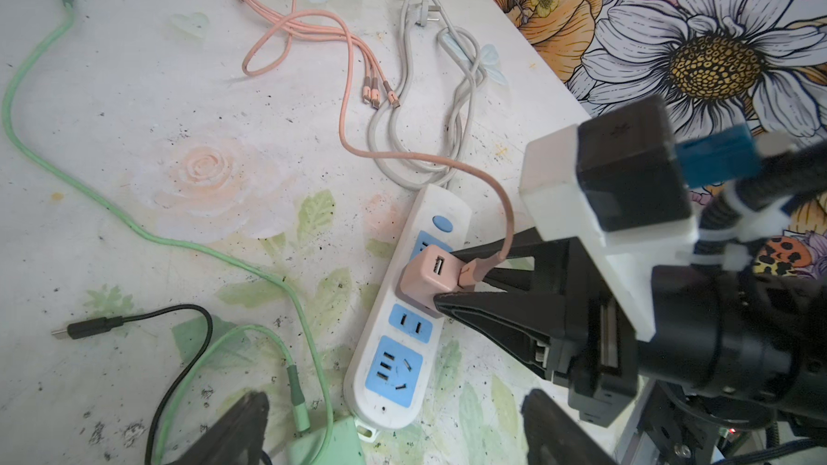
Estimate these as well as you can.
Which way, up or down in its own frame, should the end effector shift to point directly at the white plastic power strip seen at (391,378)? It's down in the gripper's frame.
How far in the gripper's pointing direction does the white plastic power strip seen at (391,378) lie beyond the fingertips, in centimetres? Still 9 centimetres.
